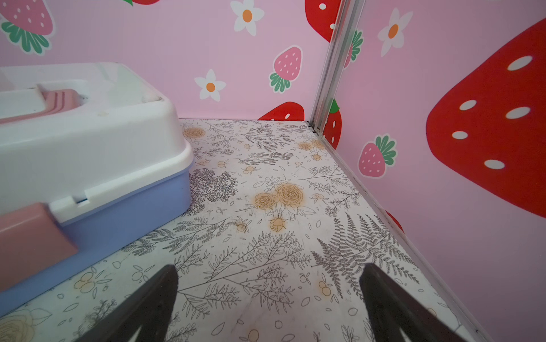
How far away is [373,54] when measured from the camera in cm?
35.5

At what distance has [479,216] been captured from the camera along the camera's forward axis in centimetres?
22.0

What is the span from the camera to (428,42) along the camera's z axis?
263mm

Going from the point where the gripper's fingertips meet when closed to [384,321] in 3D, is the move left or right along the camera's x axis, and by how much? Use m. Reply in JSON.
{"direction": "right", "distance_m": 0.049}

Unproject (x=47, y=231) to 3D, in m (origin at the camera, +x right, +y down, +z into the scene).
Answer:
(-0.149, 0.041, 0.127)

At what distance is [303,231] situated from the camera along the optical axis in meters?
0.240

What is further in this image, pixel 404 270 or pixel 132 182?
pixel 404 270

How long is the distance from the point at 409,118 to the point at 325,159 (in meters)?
0.143

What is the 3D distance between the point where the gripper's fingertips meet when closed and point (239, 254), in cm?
12.3

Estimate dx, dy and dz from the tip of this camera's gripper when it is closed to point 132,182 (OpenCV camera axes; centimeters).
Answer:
(-11.3, -3.8, 6.5)

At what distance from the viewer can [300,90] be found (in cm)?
47.9

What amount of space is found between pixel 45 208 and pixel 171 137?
0.297 ft

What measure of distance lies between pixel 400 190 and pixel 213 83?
16.18 inches

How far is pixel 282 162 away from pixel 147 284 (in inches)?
10.99

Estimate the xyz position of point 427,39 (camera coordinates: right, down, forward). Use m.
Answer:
(0.219, -0.164, 0.265)

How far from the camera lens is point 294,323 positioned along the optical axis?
6.59 inches

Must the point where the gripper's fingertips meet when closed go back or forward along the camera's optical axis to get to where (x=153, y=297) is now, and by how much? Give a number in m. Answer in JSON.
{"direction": "back", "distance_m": 0.018}

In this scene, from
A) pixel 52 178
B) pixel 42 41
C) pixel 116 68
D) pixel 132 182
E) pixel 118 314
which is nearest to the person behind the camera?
pixel 118 314

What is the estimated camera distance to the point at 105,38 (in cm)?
33.6

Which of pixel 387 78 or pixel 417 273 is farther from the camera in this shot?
pixel 387 78

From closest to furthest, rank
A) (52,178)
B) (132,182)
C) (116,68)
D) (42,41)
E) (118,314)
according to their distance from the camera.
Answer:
(118,314) → (52,178) → (132,182) → (116,68) → (42,41)

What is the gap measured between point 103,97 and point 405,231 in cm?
41.2

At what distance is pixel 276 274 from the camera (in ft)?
0.645

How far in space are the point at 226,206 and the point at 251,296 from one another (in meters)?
0.106

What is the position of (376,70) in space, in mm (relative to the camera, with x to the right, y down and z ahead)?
(195, -164, 349)

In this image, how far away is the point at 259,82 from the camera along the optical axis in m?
0.444

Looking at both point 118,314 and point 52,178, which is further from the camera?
point 52,178
